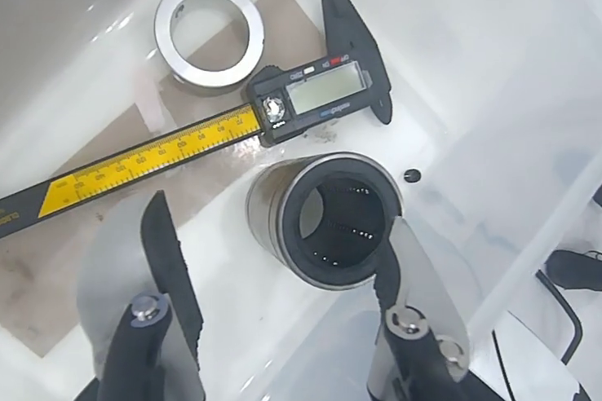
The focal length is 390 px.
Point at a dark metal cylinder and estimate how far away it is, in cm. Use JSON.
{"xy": [350, 218], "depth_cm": 17.0}
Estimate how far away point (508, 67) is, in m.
0.226
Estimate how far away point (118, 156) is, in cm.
18.1
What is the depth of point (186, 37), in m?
0.185
